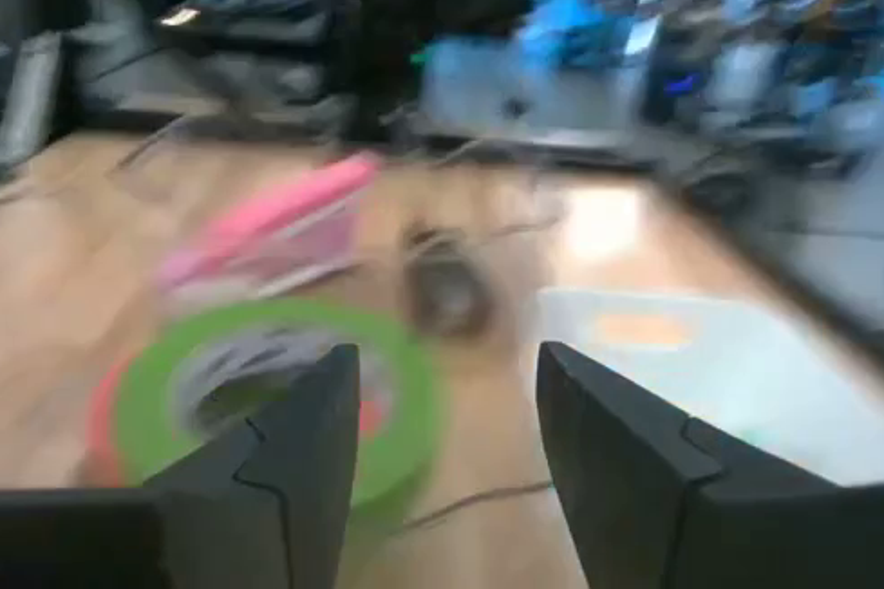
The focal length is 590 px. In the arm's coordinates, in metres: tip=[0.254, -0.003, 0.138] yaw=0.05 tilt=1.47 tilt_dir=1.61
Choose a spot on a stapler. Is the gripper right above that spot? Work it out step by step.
Stapler: at (277, 219)
Where the gripper would land: below the picture
Gap right in the picture ~ -0.083 m
Gap up in the picture ~ 0.271 m
Picture right, in the arm's axes = (cos(yaw), sin(yaw)) = (cos(0.05), sin(0.05)) = (0.999, 0.050)
Picture up, in the arm's axes = (-sin(yaw), cos(yaw)) = (-0.050, 0.999)
Move = gap right * picture right + gap up * picture up = -0.083 * (0.999, 0.050) + 0.271 * (-0.050, 0.999) = (-0.096, 0.267) m
New position = tip + move = (0.254, -0.003) + (-0.096, 0.267) = (0.158, 0.264) m
Distance to move = sqrt((-0.096)**2 + 0.267**2) = 0.284 m
Lined up (within 0.02 m)? 0.284 >= 0.02, so no
